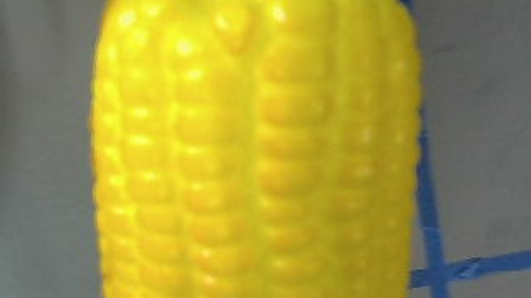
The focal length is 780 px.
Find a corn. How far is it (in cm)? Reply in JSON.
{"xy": [257, 110], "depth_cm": 9.3}
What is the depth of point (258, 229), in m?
0.097
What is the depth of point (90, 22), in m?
0.395
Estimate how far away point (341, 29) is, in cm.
9.4
